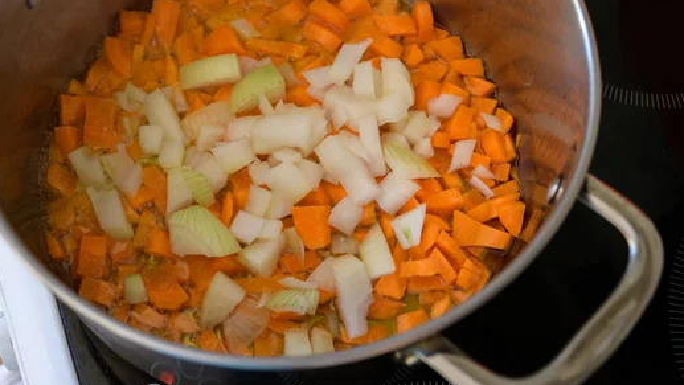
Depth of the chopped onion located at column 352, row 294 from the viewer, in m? 0.54 meters
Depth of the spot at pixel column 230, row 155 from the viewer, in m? 0.58 meters
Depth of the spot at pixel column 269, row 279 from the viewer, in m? 0.55 meters
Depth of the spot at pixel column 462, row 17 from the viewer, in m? 0.63 meters
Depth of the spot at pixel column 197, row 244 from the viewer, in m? 0.55 meters
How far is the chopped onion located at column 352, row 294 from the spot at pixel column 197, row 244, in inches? 3 inches
